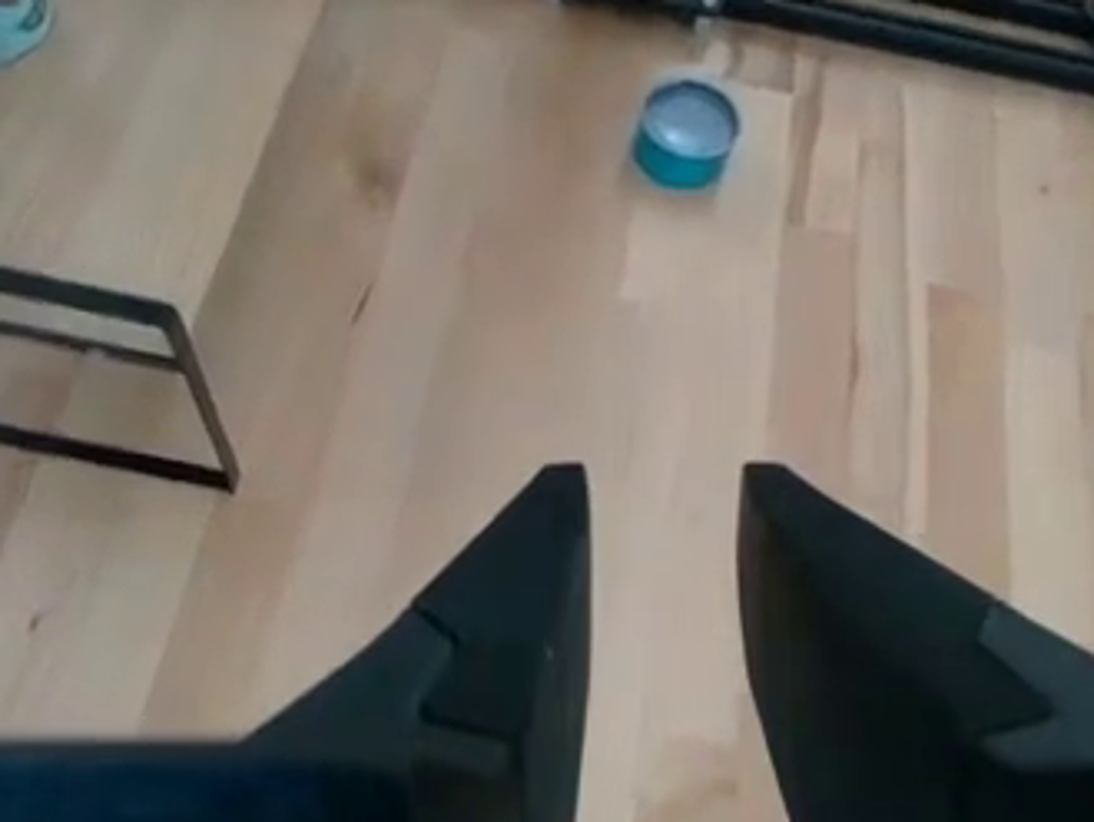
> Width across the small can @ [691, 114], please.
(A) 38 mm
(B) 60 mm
(B)
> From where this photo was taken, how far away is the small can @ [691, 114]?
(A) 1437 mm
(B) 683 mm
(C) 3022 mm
(B)
